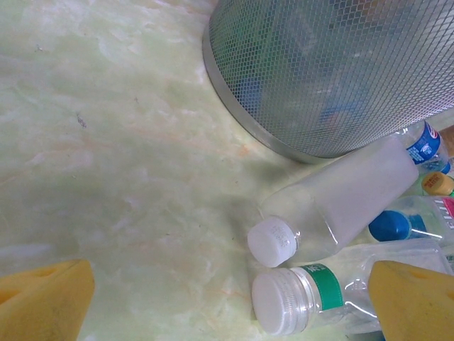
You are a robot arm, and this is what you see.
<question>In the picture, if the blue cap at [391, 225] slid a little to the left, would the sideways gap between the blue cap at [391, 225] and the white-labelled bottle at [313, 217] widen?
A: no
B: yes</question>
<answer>A</answer>
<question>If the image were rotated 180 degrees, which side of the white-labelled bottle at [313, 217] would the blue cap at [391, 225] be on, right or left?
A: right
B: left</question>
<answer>B</answer>
